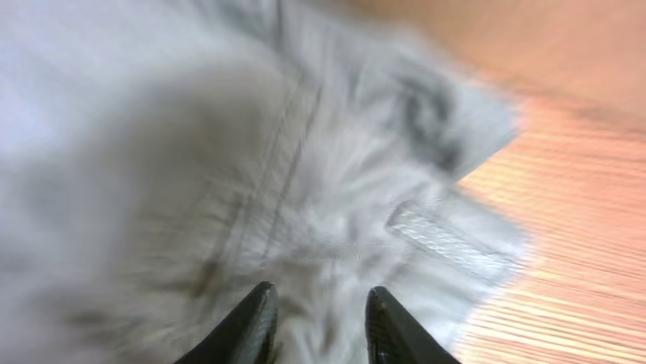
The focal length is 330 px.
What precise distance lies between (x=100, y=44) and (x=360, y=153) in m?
0.180

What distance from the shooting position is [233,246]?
199mm

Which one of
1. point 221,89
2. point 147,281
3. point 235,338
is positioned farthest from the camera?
point 221,89

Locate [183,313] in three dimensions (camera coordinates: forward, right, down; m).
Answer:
(0.190, -0.082, 0.076)

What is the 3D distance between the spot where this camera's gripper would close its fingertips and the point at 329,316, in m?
0.116

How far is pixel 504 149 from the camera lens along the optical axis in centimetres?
23.4

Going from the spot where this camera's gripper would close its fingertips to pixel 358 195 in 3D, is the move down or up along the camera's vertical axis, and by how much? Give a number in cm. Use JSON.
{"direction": "up", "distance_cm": 2.6}

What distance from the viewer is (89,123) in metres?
0.198

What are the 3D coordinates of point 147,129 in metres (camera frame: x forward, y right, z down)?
(0.202, -0.109, -0.033)

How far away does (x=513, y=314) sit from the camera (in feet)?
0.710

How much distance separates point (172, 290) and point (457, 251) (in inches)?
7.12

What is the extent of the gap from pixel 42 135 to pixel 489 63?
277 millimetres

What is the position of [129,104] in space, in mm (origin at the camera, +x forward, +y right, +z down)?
(202, -121, -49)

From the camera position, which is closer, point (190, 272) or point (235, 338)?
point (235, 338)

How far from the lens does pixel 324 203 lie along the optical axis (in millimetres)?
210

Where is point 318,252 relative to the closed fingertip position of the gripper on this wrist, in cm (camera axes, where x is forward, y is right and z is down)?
(11.0, -0.3, 0.9)

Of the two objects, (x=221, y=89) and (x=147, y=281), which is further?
(x=221, y=89)

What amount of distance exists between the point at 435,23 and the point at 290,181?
0.434 feet

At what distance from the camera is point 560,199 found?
0.234m

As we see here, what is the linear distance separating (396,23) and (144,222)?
0.647ft

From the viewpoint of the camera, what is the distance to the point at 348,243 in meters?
0.208

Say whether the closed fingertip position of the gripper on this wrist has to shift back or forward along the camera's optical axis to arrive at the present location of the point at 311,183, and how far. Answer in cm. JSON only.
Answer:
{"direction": "forward", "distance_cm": 11.5}

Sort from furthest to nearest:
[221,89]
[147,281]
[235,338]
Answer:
[221,89], [147,281], [235,338]

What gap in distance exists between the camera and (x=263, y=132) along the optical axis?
21.1 centimetres

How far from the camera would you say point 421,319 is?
0.208m

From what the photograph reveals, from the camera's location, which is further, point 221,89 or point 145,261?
point 221,89

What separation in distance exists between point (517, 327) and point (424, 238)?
0.086 m
